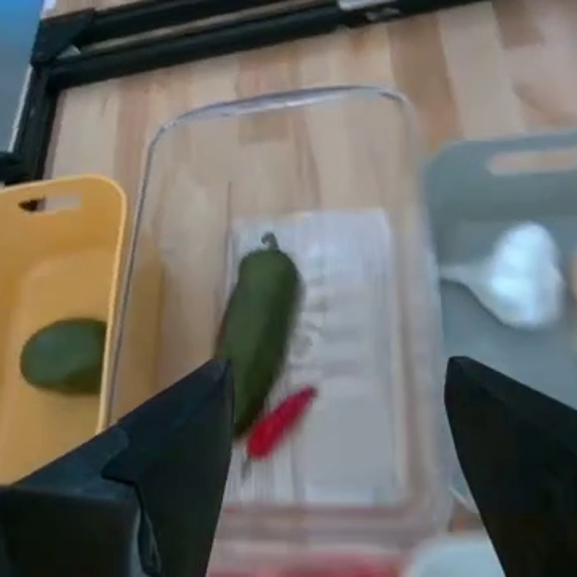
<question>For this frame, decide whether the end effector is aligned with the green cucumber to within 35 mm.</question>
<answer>no</answer>
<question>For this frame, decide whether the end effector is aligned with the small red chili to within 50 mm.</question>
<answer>no</answer>
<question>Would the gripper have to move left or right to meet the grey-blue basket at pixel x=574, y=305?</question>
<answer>right</answer>
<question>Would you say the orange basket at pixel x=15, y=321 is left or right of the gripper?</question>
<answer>left</answer>
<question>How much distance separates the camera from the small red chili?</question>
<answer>319 mm</answer>
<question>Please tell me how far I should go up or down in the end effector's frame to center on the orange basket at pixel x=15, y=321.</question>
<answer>down by 98 mm</answer>
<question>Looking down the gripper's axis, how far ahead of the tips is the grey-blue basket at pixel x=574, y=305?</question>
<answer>196 mm</answer>
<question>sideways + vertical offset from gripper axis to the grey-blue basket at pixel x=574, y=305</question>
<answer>right by 160 mm / down by 57 mm</answer>
